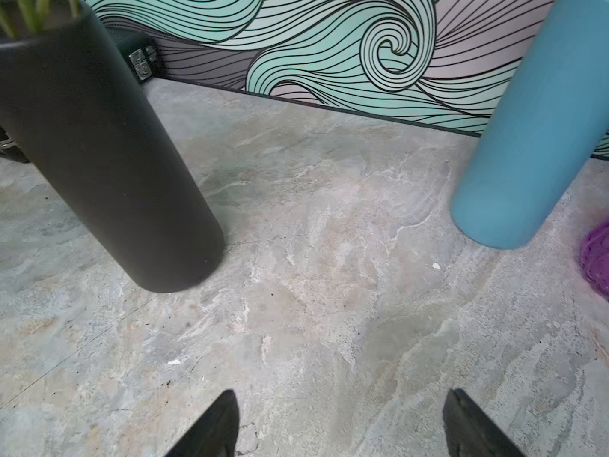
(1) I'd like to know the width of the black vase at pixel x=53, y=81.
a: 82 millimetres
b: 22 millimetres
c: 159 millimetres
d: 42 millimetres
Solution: a
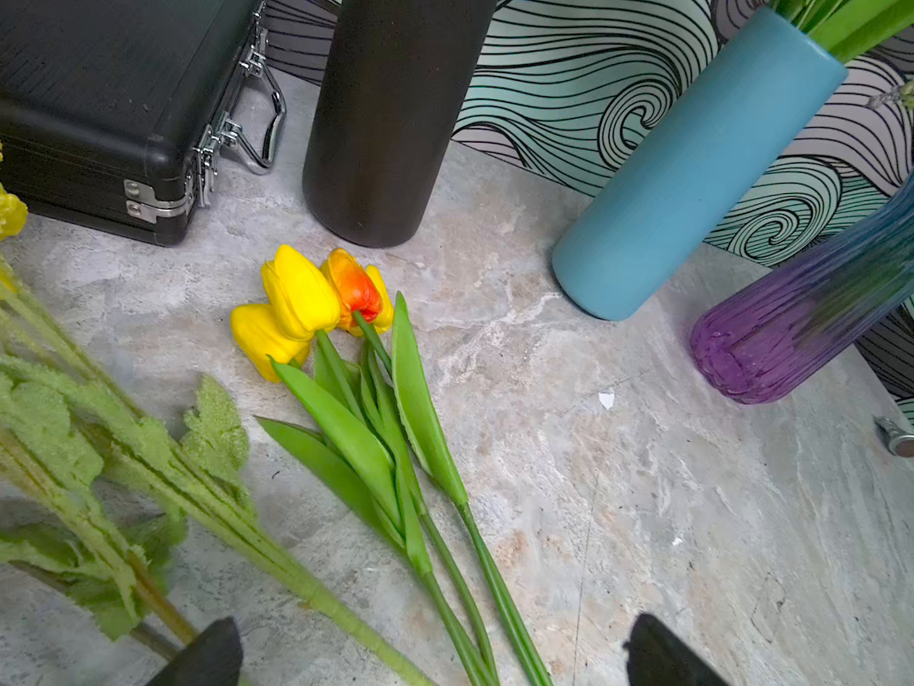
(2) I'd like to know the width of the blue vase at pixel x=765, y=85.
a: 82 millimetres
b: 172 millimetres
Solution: a
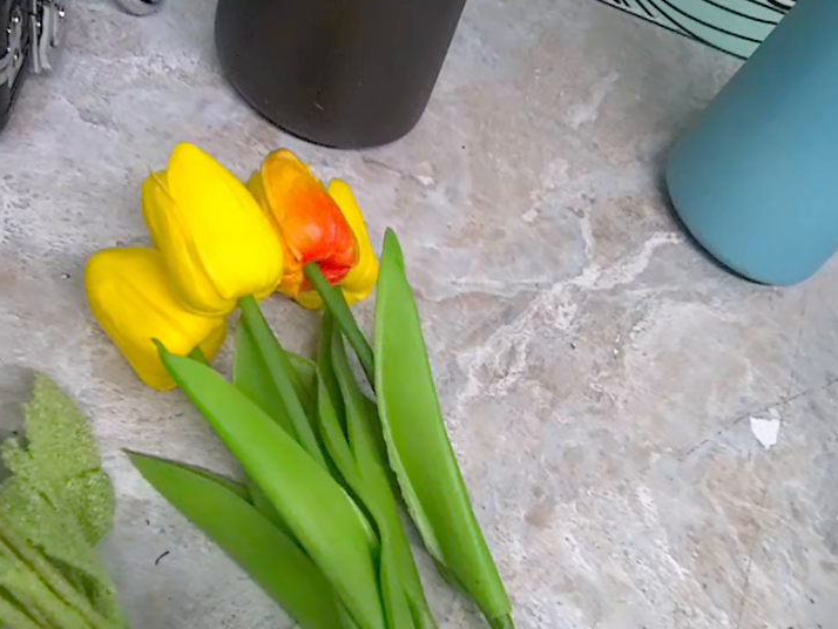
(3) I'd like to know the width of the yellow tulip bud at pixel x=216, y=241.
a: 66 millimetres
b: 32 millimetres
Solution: b
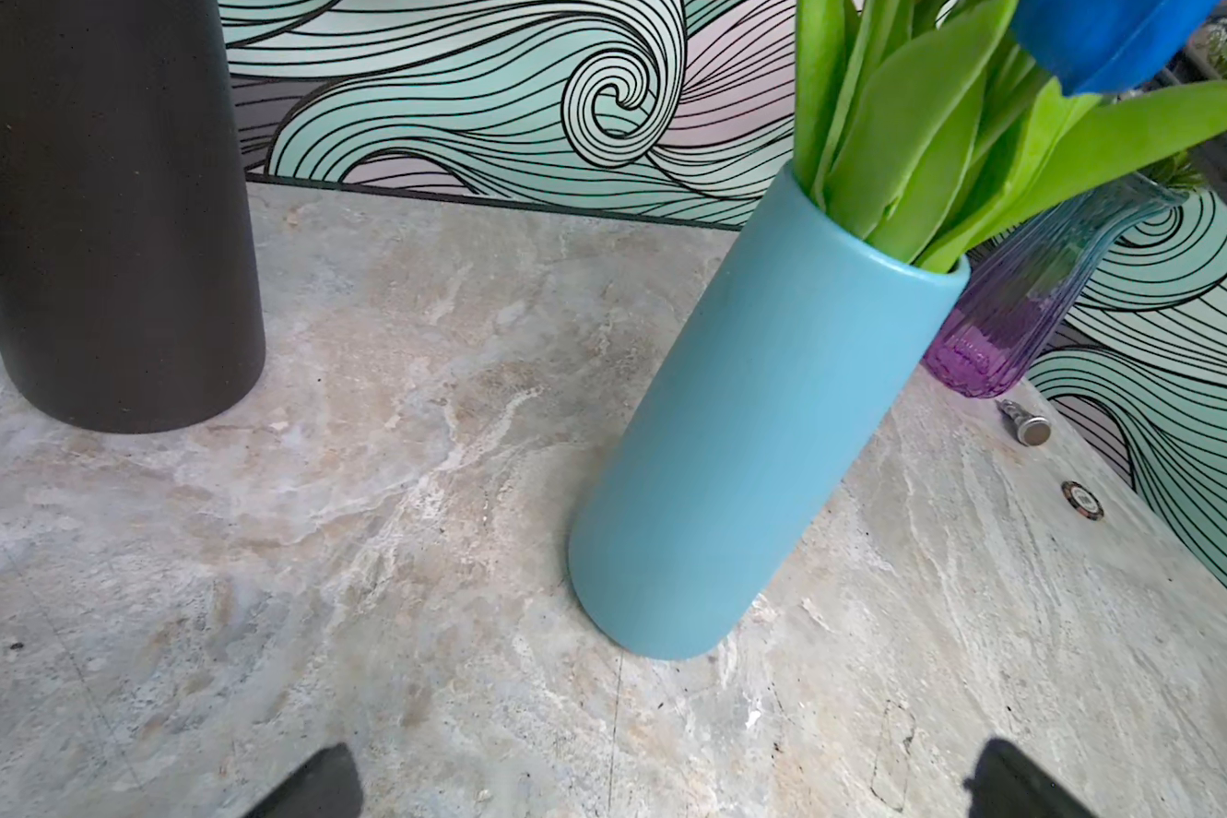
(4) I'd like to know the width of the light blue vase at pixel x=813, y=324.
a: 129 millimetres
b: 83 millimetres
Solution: b
